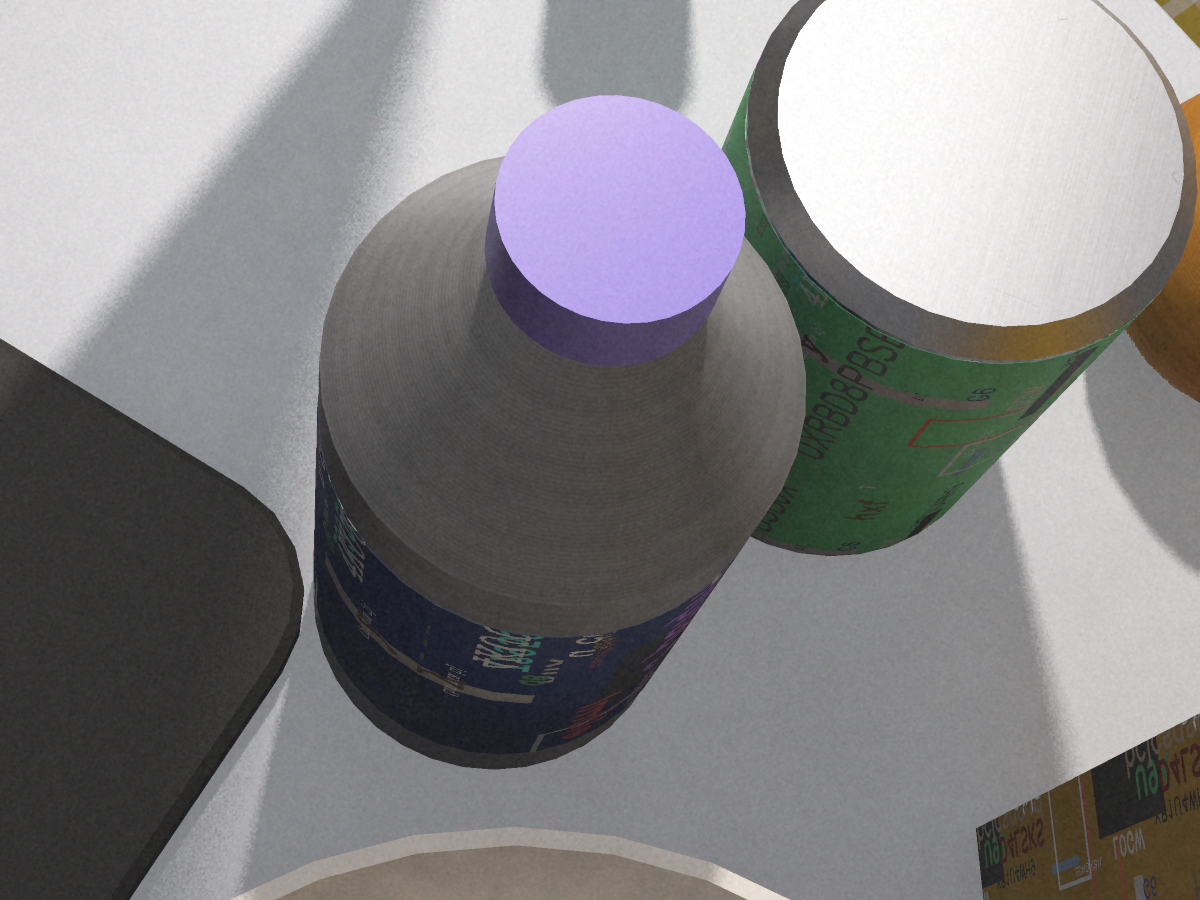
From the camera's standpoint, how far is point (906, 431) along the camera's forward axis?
13.01 inches

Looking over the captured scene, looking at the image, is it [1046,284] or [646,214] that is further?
[1046,284]

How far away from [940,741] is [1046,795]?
0.044 m

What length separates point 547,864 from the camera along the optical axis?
32.5 cm

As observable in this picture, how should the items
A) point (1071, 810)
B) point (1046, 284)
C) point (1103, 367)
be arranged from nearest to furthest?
1. point (1046, 284)
2. point (1071, 810)
3. point (1103, 367)

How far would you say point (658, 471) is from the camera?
0.258 metres

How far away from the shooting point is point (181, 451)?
0.380 metres

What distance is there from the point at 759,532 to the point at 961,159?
10.6cm

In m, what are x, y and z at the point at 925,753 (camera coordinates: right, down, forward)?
(0.064, 0.060, 0.389)

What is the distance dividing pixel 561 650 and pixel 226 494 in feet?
0.360

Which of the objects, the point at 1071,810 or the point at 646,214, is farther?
the point at 1071,810

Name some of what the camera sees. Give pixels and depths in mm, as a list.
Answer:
- bottle [545, 432]: 252 mm

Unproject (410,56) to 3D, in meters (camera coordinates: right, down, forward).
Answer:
(-0.041, -0.085, 0.426)

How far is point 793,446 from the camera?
11.01 inches

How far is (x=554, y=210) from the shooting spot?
232mm

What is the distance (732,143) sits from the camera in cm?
32.1

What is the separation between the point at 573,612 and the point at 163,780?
0.392ft

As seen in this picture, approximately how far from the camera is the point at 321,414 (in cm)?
27.8
